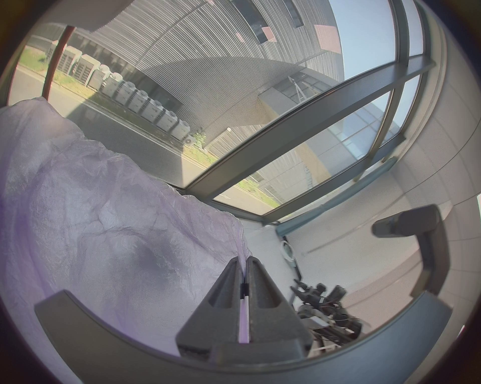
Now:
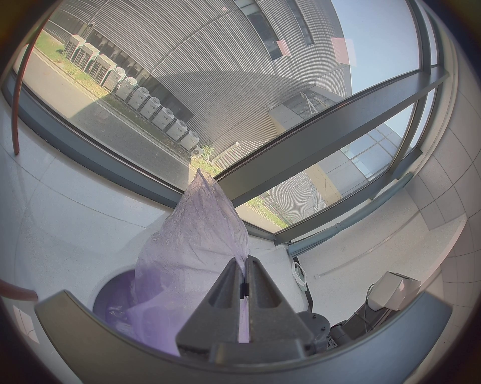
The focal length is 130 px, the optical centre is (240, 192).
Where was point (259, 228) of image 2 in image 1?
[247, 211]
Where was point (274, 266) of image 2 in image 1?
[262, 243]
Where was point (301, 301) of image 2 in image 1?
[290, 275]
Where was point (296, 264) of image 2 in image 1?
[284, 242]
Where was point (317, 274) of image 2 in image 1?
[305, 251]
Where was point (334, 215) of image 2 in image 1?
[314, 197]
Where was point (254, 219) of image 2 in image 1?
[240, 203]
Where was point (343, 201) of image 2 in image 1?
[323, 184]
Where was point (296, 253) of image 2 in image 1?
[284, 232]
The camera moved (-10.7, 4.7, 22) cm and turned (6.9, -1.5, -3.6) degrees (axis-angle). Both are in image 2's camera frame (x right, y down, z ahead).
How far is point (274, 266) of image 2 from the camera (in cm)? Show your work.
Same point in image 1: (262, 243)
Lens distortion: too large to triangulate
Depth ≈ 133.3 cm
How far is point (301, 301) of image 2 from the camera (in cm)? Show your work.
Same point in image 1: (290, 275)
Lens distortion: too large to triangulate
Depth ≈ 147.8 cm
